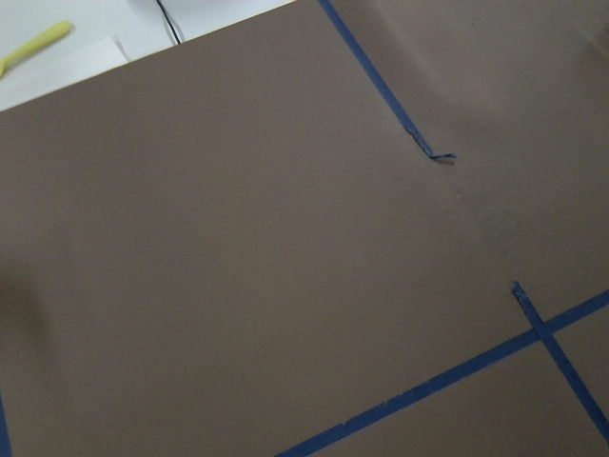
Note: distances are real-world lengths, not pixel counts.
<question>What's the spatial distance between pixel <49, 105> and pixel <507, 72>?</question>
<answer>Best guess: 44.8 centimeters.</answer>
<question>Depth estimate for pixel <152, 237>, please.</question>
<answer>The depth is 38.0 centimeters.</answer>
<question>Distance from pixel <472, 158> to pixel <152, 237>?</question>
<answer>~28.9 centimeters</answer>
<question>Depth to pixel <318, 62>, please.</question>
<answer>Looks like 44.0 centimeters.</answer>
